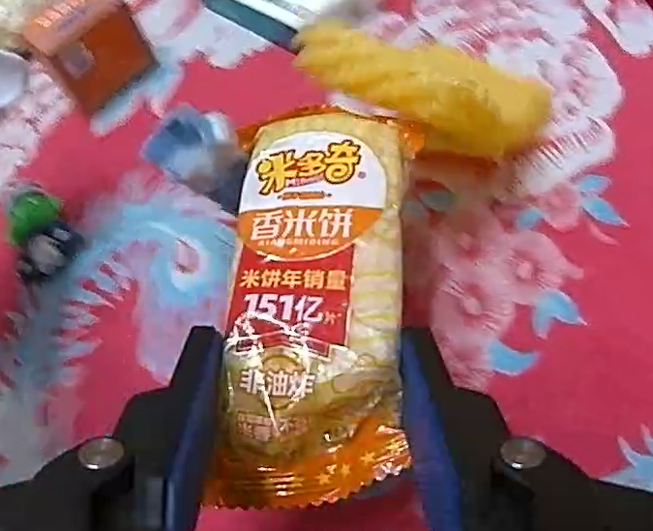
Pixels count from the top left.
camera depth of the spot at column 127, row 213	0.22 m
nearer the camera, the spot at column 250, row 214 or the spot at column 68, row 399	the spot at column 250, row 214
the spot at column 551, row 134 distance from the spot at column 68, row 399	0.19 m
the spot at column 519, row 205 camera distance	0.18 m
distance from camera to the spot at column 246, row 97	0.24 m
